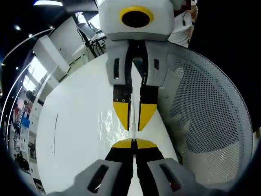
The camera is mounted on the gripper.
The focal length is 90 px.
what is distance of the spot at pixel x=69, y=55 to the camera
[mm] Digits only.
3204
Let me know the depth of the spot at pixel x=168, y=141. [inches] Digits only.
7.7
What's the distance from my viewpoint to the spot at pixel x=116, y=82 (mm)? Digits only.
110
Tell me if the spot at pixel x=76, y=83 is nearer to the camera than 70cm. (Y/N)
Y
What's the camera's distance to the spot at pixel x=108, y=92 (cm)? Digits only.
35.6
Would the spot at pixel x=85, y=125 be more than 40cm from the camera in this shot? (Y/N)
N
